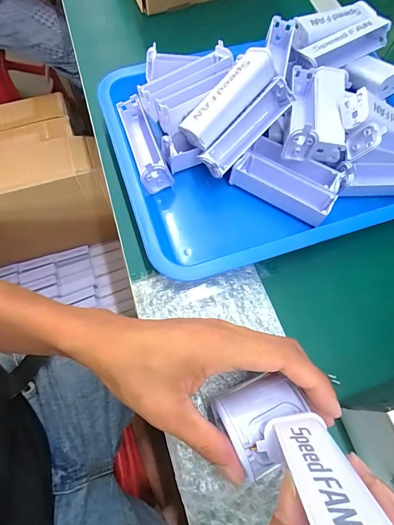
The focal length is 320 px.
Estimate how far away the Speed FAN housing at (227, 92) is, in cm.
30.4
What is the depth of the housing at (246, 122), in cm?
31.0
